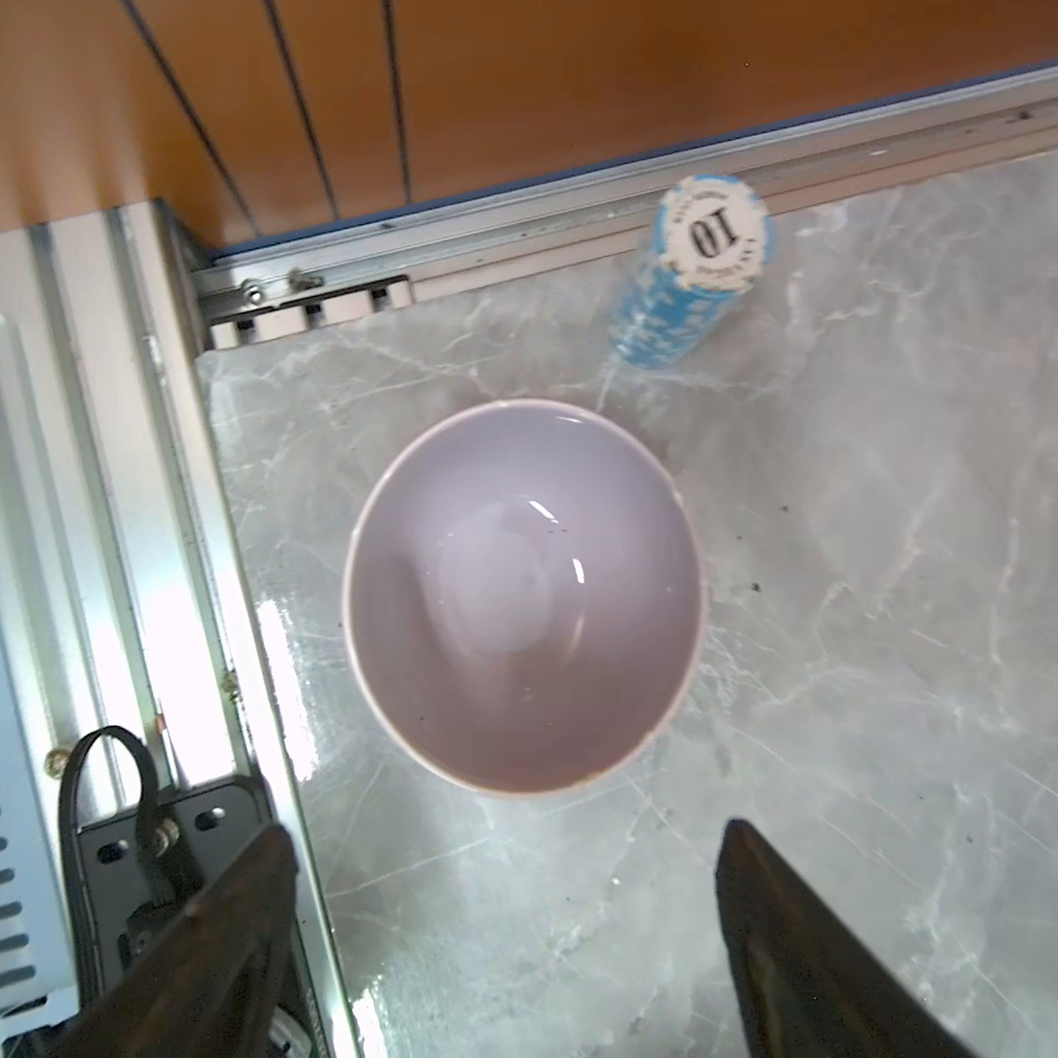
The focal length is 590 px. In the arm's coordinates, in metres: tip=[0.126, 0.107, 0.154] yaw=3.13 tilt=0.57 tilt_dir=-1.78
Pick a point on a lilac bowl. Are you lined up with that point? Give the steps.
Lilac bowl: pixel (521, 597)
Where the gripper would land: (469, 692)
Offset right in the picture ~ 0.022 m
Offset up in the picture ~ 0.034 m
Picture right, in the arm's axes = (cos(yaw), sin(yaw)) = (cos(3.13), sin(3.13)) = (-1.000, 0.012)
Picture up, in the arm's axes = (-sin(yaw), cos(yaw)) = (-0.012, -1.000)
Move = offset right * picture right + offset up * picture up = 0.022 * (-1.000, 0.012) + 0.034 * (-0.012, -1.000) = (-0.022, -0.034) m
Target = tip + move = (0.126, 0.107) + (-0.022, -0.034) = (0.104, 0.073) m
Distance to move = sqrt((-0.022)**2 + (-0.034)**2) = 0.040 m
Lined up (within 0.02 m)? 0.040 >= 0.02, so no
